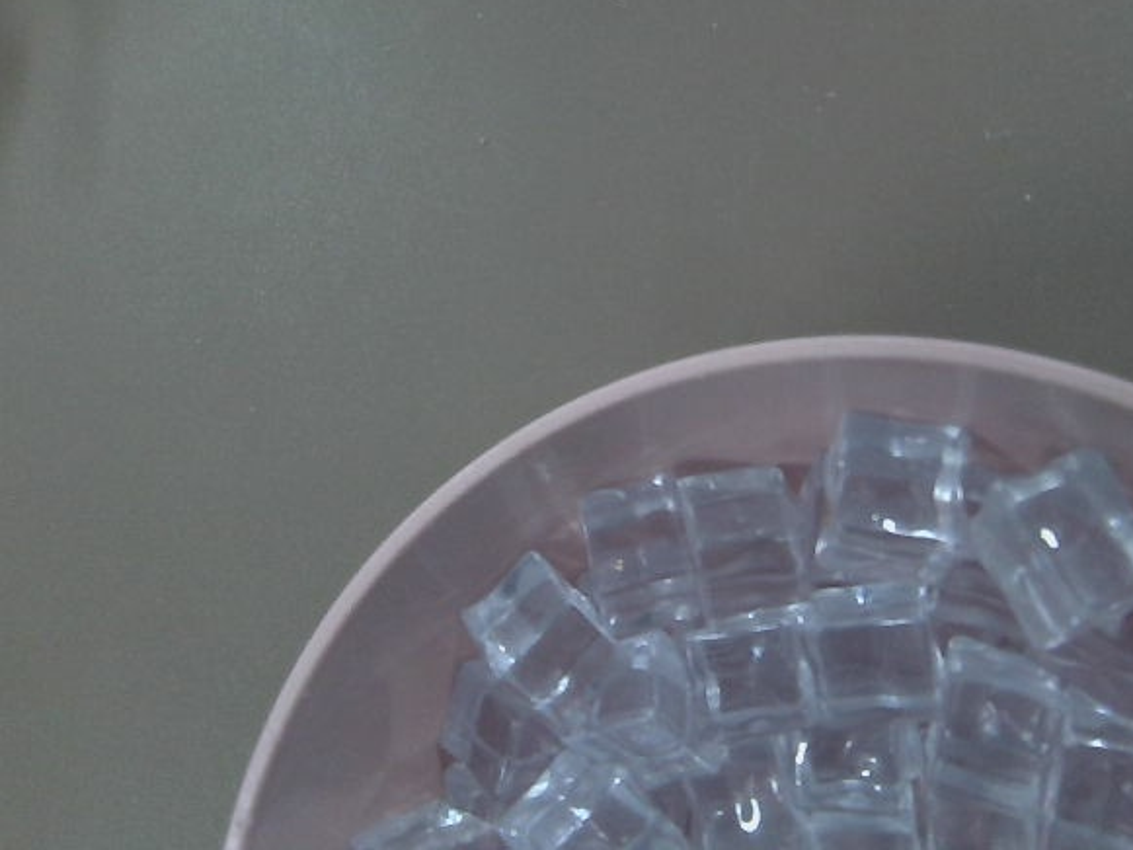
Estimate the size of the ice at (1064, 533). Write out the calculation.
Physical span ~ 2.5 cm
Opposite edges: (1030, 478), (1116, 617)
Span in the image = sqrt((1116 - 1030)**2 + (617 - 478)**2) = 163 px
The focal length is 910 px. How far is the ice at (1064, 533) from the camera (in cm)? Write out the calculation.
Depth = focal length * physical span / span in the image = 910 * 2.5 / 163 = 14.0 cm
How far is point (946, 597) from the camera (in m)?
0.161
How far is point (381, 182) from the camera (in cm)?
28.0
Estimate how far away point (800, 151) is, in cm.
24.9
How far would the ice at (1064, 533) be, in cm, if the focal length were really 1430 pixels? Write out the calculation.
Depth = focal length * physical span / span in the image = 1430 * 2.5 / 163 = 21.9 cm
